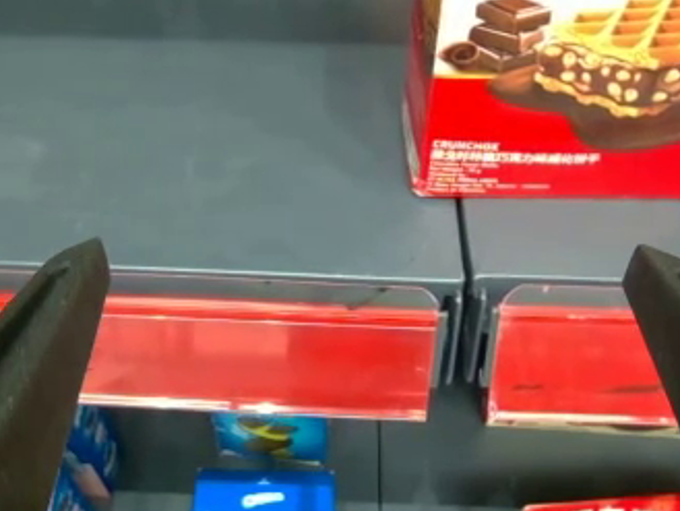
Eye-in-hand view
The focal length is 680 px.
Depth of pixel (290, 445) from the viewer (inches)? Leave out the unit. 21.7
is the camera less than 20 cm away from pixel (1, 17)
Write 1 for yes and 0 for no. 0
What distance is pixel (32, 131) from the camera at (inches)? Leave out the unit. 10.0
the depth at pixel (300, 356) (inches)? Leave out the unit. 8.2
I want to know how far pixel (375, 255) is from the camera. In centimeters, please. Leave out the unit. 21.3
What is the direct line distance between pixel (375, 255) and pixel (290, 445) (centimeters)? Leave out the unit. 37.7
